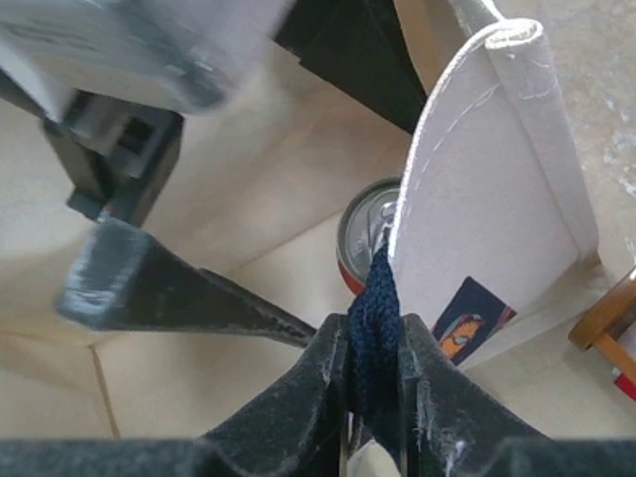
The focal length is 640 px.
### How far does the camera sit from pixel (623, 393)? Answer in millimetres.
327 mm

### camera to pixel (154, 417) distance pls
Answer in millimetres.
426 mm

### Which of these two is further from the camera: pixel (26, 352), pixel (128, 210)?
Pixel (26, 352)

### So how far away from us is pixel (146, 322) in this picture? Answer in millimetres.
151 mm

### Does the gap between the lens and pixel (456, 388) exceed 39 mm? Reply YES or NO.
YES

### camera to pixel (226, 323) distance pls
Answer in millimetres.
183 mm

